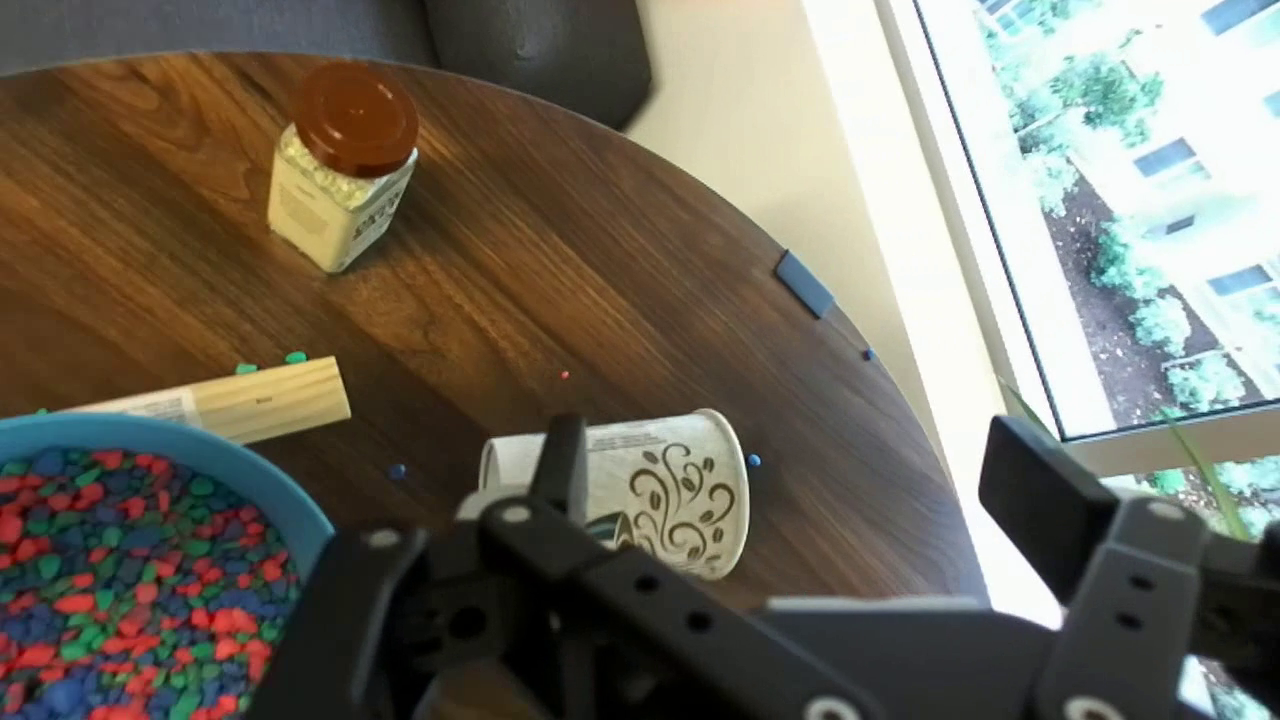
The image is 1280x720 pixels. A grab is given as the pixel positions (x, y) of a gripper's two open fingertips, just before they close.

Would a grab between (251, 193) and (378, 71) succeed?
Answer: Yes

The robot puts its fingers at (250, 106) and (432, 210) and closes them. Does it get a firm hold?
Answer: Yes

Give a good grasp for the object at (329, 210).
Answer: [[255, 117], [434, 182]]

